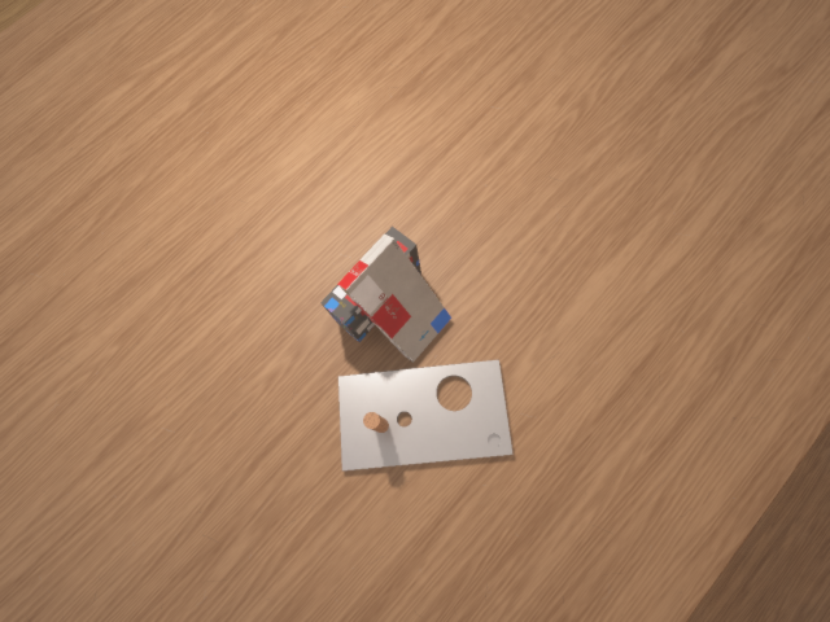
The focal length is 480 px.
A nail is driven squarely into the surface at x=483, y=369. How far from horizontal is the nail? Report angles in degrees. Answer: 90°
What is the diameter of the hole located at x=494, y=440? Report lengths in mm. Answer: 13 mm
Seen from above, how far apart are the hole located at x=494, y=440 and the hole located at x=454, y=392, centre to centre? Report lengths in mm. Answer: 59 mm
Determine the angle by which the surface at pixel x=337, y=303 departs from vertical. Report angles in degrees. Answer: 89°
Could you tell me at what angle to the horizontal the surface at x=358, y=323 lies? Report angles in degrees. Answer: 90°
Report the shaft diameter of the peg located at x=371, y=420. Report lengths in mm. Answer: 15 mm
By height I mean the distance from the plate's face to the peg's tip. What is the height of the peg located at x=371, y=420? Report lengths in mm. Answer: 61 mm
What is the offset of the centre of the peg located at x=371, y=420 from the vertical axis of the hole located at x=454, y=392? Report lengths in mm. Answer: 78 mm
